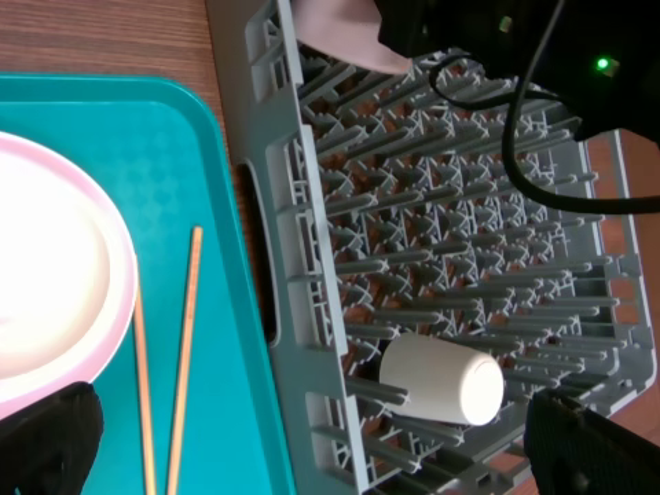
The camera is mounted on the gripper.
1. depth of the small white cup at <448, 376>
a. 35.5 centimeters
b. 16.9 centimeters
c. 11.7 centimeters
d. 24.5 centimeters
a
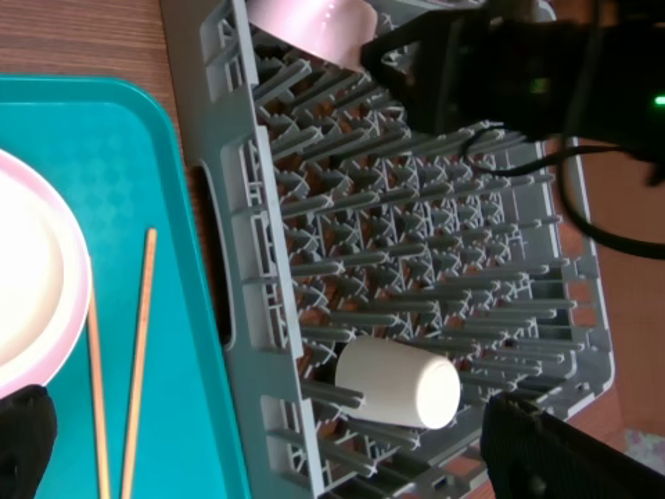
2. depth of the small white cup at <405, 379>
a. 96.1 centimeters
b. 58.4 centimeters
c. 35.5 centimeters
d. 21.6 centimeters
c
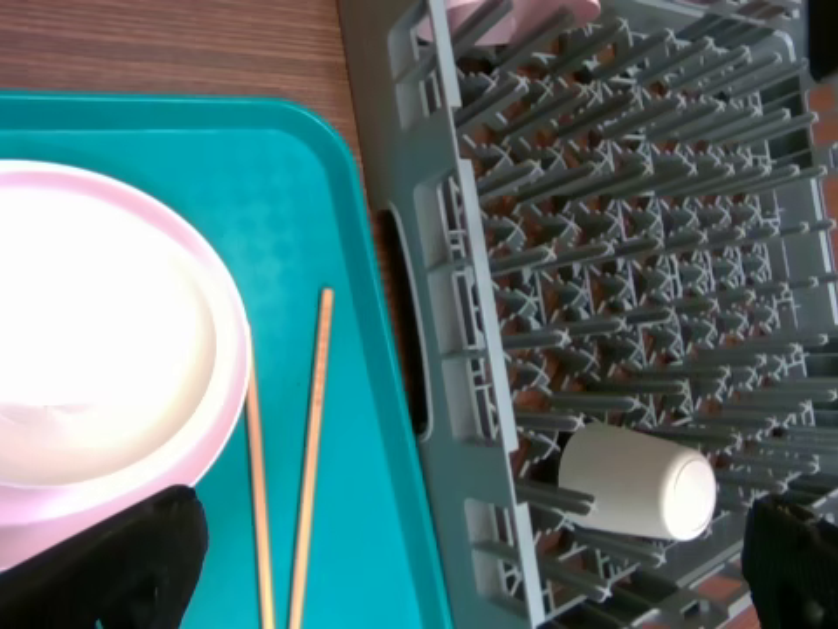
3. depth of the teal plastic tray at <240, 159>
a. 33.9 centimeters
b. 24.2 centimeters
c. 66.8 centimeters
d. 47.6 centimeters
a
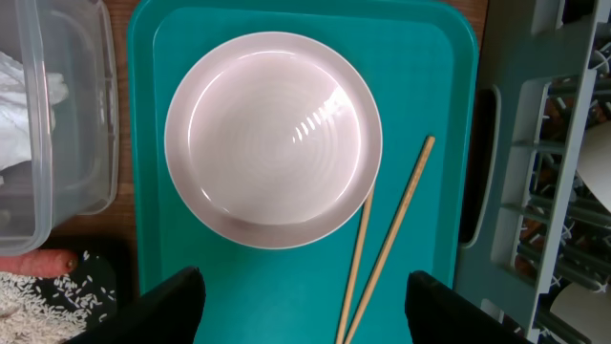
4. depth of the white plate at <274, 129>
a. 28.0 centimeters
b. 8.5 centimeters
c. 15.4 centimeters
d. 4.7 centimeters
a
